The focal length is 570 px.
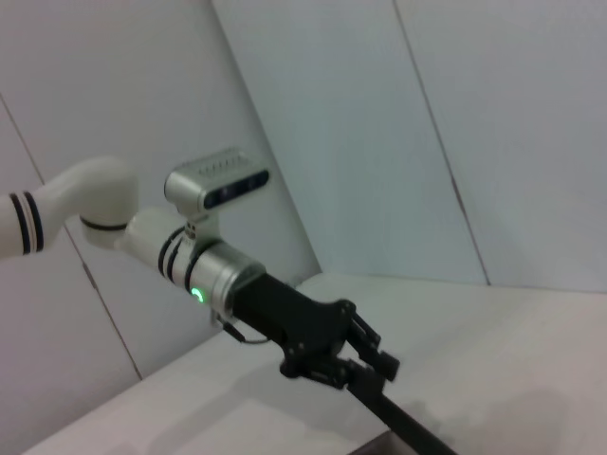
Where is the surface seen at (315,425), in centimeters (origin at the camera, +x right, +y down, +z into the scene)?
(0.6, 23.3, 68.5)

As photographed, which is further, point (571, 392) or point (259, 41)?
point (259, 41)

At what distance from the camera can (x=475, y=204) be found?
2.615ft

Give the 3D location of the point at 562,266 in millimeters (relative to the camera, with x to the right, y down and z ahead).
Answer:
(319, 48, 732)

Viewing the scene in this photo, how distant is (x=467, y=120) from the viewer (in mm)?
747

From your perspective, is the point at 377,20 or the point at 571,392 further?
the point at 377,20

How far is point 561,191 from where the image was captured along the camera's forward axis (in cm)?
68.5

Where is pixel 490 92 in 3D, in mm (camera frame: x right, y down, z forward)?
(219, -165, 699)

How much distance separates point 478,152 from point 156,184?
0.597 meters

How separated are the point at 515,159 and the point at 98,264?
2.304 feet

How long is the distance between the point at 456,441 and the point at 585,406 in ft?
0.412

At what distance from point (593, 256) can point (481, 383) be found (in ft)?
0.690

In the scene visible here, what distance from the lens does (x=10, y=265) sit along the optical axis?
93.5 centimetres

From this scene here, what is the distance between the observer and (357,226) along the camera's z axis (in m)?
1.034

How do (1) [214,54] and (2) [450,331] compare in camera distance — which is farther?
(1) [214,54]

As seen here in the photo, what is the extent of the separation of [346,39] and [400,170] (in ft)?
0.696

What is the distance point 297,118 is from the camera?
3.411 ft

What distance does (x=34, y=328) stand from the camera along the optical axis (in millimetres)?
961

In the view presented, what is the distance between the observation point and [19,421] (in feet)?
3.138

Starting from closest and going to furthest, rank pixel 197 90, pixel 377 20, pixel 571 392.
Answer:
pixel 571 392 < pixel 377 20 < pixel 197 90

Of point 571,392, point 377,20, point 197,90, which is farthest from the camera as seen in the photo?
point 197,90

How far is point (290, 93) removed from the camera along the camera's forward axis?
102.4cm

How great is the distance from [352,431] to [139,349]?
54.3 cm
